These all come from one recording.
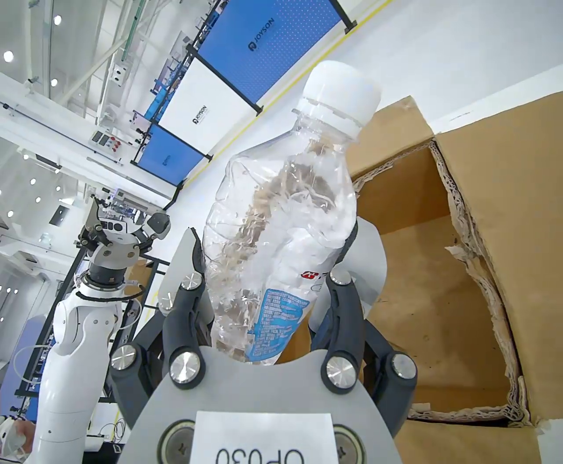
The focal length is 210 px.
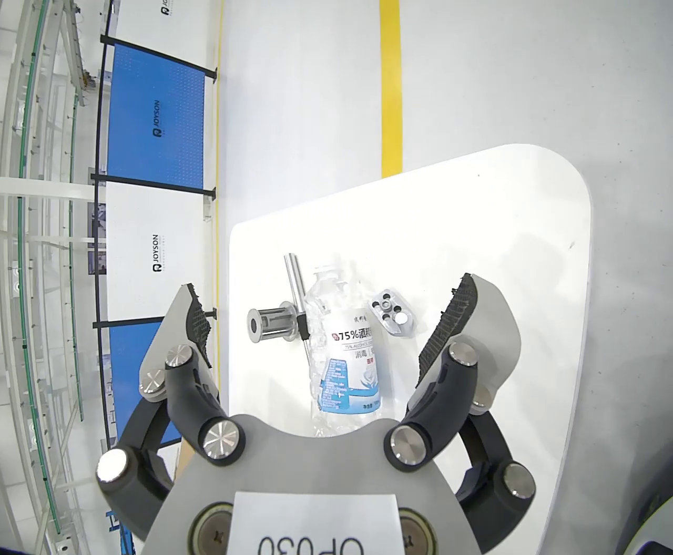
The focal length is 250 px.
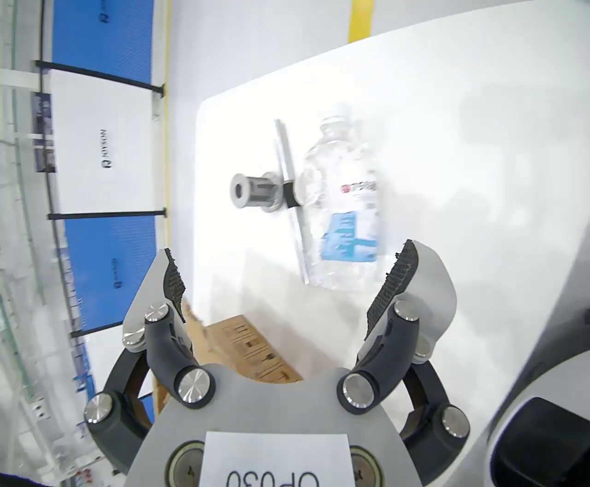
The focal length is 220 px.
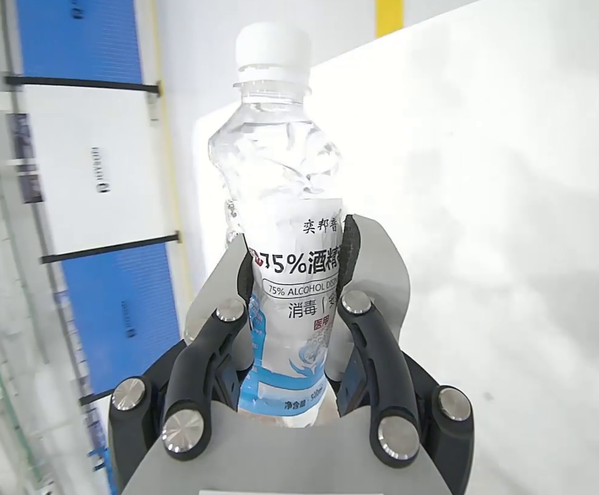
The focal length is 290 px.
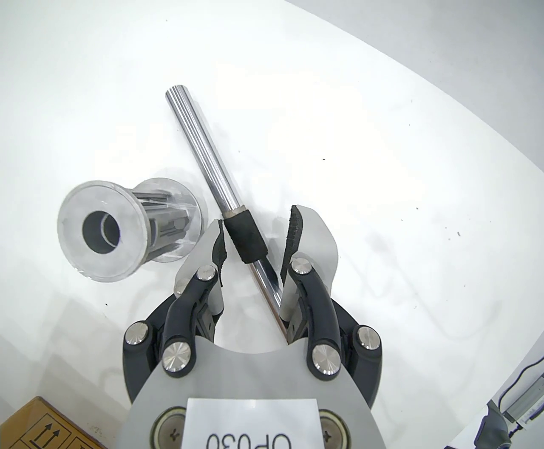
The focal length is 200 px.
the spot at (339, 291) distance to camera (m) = 0.6
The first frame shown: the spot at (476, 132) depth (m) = 0.2
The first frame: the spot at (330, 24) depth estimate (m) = 2.1
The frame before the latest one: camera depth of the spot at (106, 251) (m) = 2.6
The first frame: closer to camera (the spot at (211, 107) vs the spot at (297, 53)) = spot at (297, 53)
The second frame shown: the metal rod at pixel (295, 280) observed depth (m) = 0.4
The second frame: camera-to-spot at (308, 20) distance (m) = 1.4
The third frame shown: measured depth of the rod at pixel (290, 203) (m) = 0.3
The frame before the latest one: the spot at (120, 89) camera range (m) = 2.4
